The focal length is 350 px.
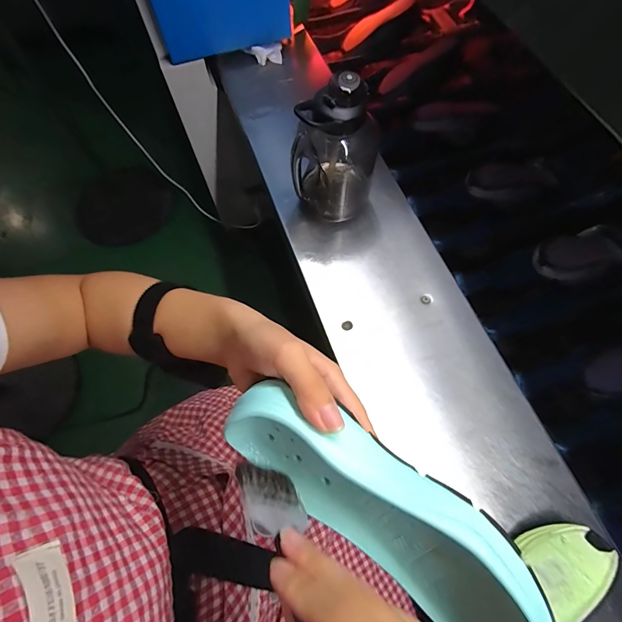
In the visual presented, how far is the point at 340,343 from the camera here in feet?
1.834

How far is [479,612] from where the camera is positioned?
0.206 m

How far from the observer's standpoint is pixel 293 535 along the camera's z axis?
0.623 feet

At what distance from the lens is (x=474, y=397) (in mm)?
504

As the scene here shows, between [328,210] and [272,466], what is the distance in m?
0.486

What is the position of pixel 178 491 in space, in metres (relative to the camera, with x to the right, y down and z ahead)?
(-0.133, 0.181, 0.354)

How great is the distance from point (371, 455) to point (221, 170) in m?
1.150

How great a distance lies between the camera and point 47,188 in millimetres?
1786

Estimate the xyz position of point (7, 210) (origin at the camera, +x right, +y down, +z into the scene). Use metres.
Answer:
(-1.526, -0.506, 1.773)

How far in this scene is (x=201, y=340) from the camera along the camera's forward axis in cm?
27.9

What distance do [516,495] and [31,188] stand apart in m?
2.303

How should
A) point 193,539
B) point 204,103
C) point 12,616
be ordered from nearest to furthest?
point 12,616, point 193,539, point 204,103

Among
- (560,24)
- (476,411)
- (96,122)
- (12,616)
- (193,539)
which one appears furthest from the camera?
(96,122)

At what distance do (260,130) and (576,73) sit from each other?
1.888ft

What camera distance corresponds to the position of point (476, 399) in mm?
503

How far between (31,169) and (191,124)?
1285 mm

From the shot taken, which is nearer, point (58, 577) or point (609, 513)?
point (58, 577)

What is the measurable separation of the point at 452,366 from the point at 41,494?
1.584ft

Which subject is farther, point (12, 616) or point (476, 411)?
point (476, 411)

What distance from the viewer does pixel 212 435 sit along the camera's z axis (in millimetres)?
453

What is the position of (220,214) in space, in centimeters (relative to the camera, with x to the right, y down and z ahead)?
(-33.7, -36.1, 131.6)

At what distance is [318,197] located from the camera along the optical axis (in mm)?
663

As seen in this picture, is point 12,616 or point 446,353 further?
point 446,353
